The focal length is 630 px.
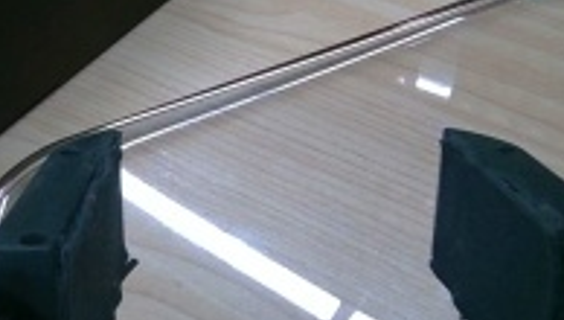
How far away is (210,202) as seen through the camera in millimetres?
190

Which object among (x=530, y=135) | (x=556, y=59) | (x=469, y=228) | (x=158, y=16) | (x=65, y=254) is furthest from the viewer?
(x=158, y=16)

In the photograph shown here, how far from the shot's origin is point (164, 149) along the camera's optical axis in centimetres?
20.3

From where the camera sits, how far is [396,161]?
197 millimetres

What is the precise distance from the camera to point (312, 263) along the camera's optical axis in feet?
0.58

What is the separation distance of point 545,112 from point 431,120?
0.04 meters

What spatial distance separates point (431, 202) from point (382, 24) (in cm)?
8.1

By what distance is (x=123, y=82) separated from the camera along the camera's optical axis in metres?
0.22

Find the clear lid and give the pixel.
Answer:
[484, 117]

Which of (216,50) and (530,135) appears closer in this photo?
(530,135)

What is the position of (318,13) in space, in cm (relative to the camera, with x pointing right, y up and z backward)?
(1.4, 5.7, -24.3)

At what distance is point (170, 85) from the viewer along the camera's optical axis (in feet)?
0.73

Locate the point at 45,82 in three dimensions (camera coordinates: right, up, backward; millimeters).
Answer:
(-84, 27, -215)

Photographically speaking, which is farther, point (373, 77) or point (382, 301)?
point (373, 77)

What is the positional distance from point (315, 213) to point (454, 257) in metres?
0.09

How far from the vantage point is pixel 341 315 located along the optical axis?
0.546 ft

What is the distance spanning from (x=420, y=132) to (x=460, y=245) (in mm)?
112

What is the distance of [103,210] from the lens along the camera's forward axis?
84 mm
